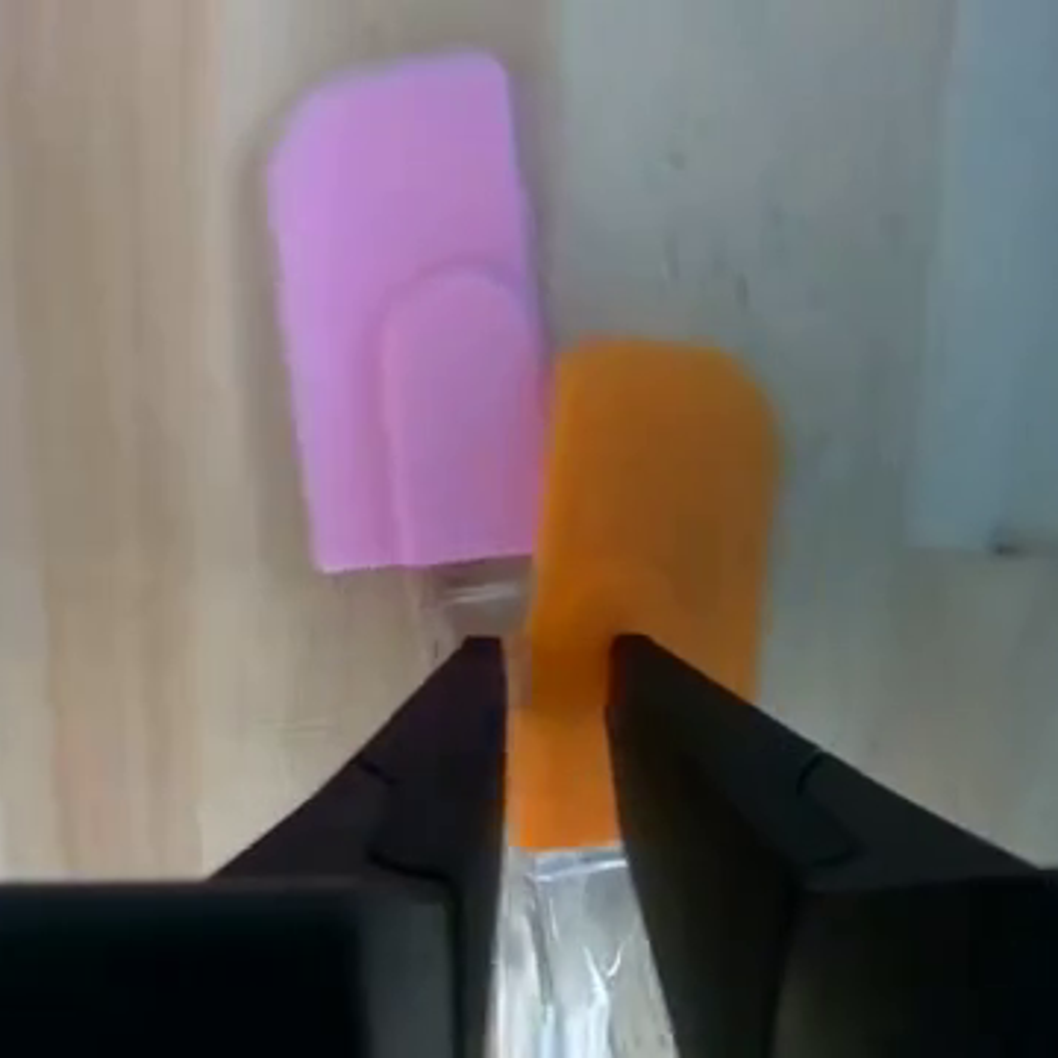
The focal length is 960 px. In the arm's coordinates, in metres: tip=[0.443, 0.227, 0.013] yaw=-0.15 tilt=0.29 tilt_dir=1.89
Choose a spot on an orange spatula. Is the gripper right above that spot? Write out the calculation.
Orange spatula: at (639, 559)
Going straight down, the gripper lands at: (576, 687)
Gap right in the image ≈ 0.007 m
Gap up in the image ≈ 0.015 m
Image right, in the arm's axes = (cos(yaw), sin(yaw)) = (cos(-0.15), sin(-0.15)) = (0.989, -0.149)
Image up, in the arm's axes = (-sin(yaw), cos(yaw)) = (0.149, 0.989)
Move = gap right * image right + gap up * image up = 0.007 * (0.989, -0.149) + 0.015 * (0.149, 0.989) = (0.009, 0.014) m
Goal = tip + move = (0.443, 0.227) + (0.009, 0.014) = (0.452, 0.241) m
Length of the move = sqrt(0.009^2 + 0.014^2) = 0.017 m
Lined up (within 0.02 m)? 0.017 < 0.02, so yes
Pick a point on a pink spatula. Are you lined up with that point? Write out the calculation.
Pink spatula: at (404, 307)
Going straight down, the gripper lands at: (576, 687)
Gap right in the image ≈ -0.021 m
Gap up in the image ≈ 0.043 m
Image right, in the arm's axes = (cos(yaw), sin(yaw)) = (cos(-0.15), sin(-0.15)) = (0.989, -0.149)
Image up, in the arm's axes = (-sin(yaw), cos(yaw)) = (0.149, 0.989)
Move = gap right * image right + gap up * image up = -0.021 * (0.989, -0.149) + 0.043 * (0.149, 0.989) = (-0.014, 0.046) m
Goal = tip + move = (0.443, 0.227) + (-0.014, 0.046) = (0.429, 0.273) m
Length of the move = sqrt((-0.014)^2 + 0.046^2) = 0.048 m
Lined up (within 0.02 m)? 0.048 >= 0.02, so no
